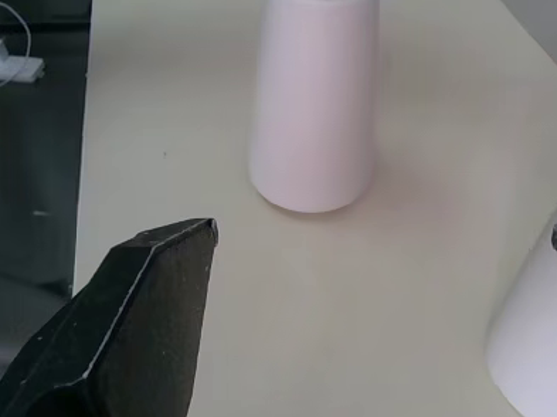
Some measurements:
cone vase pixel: 313,82
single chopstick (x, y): No single chopstick visible
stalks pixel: Not in the image
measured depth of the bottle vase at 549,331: 22.8 cm
